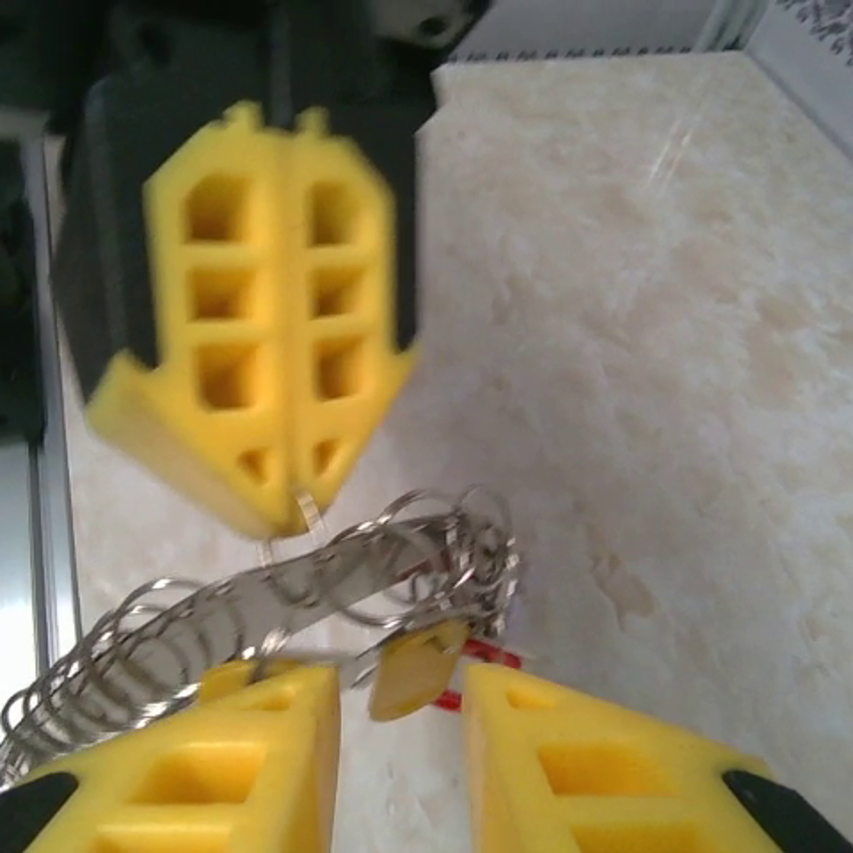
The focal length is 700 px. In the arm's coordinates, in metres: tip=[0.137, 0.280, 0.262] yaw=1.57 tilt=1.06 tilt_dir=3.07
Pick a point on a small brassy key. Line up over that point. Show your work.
Small brassy key: pixel (416, 672)
Spot straight below the gripper: (323, 848)
Gap right in the image ≈ 0.010 m
Gap up in the image ≈ 0.017 m
Image right, in the arm's axes = (cos(yaw), sin(yaw)) = (cos(1.57), sin(1.57)) = (0.001, 1.000)
Image up, in the arm's axes = (-sin(yaw), cos(yaw)) = (-1.000, 0.001)
Move = gap right × image right + gap up × image up = 0.010 × (0.001, 1.000) + 0.017 × (-1.000, 0.001) = (-0.017, 0.010) m
New position = tip + move = (0.137, 0.280) + (-0.017, 0.010) = (0.120, 0.290) m
Length of the move = √((-0.017)² + 0.010²) = 0.01972 m
Already lined up (within 0.02 m)? 0.01972 < 0.02, so yes
